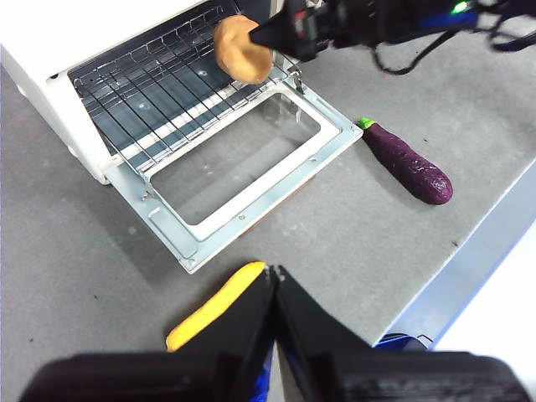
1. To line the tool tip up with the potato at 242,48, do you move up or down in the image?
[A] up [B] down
[A] up
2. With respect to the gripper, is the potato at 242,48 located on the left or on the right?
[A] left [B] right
[A] left
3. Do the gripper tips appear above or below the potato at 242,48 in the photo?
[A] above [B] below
[B] below
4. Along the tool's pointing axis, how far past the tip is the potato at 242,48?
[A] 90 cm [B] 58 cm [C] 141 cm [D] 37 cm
[D] 37 cm
